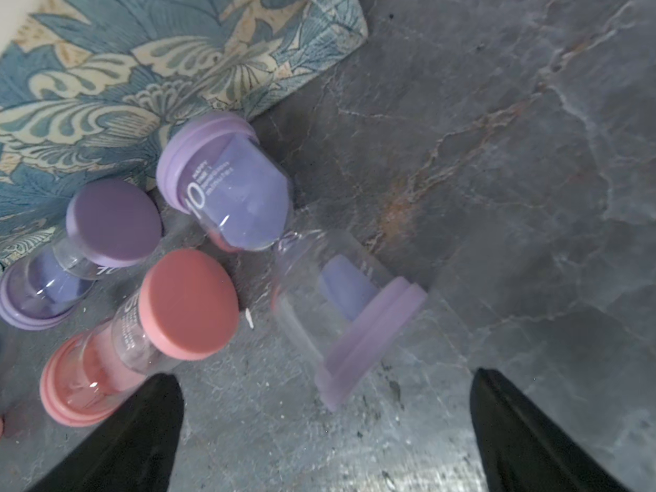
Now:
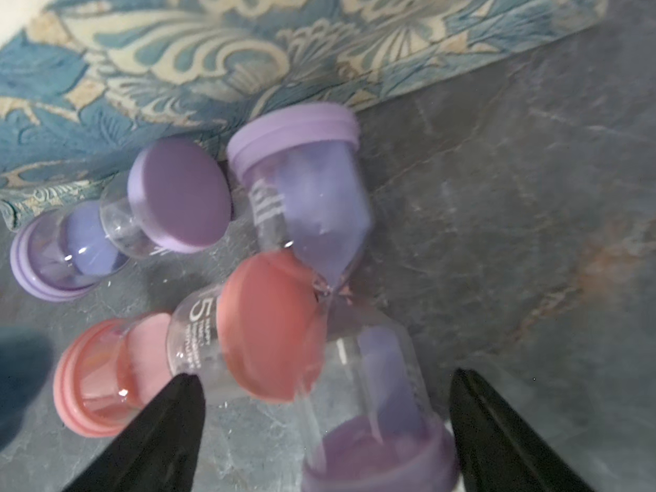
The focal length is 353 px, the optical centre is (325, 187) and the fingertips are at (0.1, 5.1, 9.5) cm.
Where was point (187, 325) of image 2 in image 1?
[123, 317]
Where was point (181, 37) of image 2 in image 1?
[56, 115]
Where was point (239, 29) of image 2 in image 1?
[94, 103]
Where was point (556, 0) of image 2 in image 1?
[334, 30]
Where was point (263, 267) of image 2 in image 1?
[173, 260]
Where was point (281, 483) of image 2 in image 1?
[226, 434]
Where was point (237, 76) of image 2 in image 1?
[114, 129]
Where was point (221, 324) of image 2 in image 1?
[138, 311]
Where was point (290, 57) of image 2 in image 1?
[147, 109]
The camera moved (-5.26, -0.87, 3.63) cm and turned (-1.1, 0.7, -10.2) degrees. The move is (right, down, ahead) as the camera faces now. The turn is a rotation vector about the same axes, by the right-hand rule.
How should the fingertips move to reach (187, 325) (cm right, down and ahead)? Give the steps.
In image 1: (123, 317)
Lens distortion: small
Without the rotation = (123, 317) rotated by (1.1, -0.7, 10.2) degrees = (99, 272)
Shift in x = 99 - 187 = -88 px
Pixels from centre = 99 - 325 = -226 px
Depth = (focal length * move right - pixels from centre * move ahead) / shift = (353 * (-5.26) - (-226) * 3.63) / (-88) = (-1856.78 - (-820.38)) / (-88) = -1036.4 / (-88) = 11.8 cm
Right of the camera ≈ -4.6 cm
Down from the camera ≈ 4.3 cm
Offset = (right, down, depth) - fingertips = (-4.6, 4.3, 11.8) - (0.1, 5.1, 9.5) = (-4.7, -0.8, 2.3) cm
Would the fingertips close on that exact spot? no
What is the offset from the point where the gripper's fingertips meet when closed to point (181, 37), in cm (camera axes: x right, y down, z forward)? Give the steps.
In image 1: (56, 115)
Lens distortion: small
Without the rotation = (56, 115) rotated by (1.1, -0.7, 10.2) degrees = (66, 60)
Shift in x = 66 - 181 = -115 px
Pixels from centre = 66 - 325 = -259 px
Depth = (focal length * move right - pixels from centre * move ahead) / shift = (353 * (-5.26) - (-259) * 3.63) / (-115) = (-1856.78 - (-940.17)) / (-115) = -916.61 / (-115) = 8.0 cm
Right of the camera ≈ -3.3 cm
Down from the camera ≈ -3.2 cm
Offset = (right, down, depth) - fingertips = (-3.3, -3.2, 8.0) - (0.1, 5.1, 9.5) = (-3.4, -8.3, -1.5) cm
Would the fingertips close on that exact spot? no
